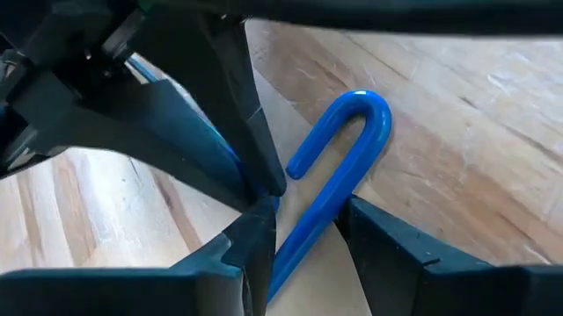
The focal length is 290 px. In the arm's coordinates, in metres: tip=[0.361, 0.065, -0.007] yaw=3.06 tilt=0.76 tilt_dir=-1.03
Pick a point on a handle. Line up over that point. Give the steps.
Handle: at (330, 206)
Where the gripper would land: (316, 207)
Gap right in the image ~ 0.006 m
Gap up in the image ~ 0.000 m
Image right, in the arm's axes = (cos(yaw), sin(yaw)) = (cos(3.06), sin(3.06)) = (-0.997, 0.082)
Image up, in the arm's axes = (-sin(yaw), cos(yaw)) = (-0.082, -0.997)
Move = gap right * image right + gap up * image up = 0.006 * (-0.997, 0.082) + 0.000 * (-0.082, -0.997) = (-0.006, 0.000) m
New position = tip + move = (0.361, 0.065) + (-0.006, 0.000) = (0.355, 0.065) m
Distance to move = sqrt((-0.006)**2 + 0.000**2) = 0.006 m
Lined up already (within 0.02 m)? 0.006 < 0.02, so yes
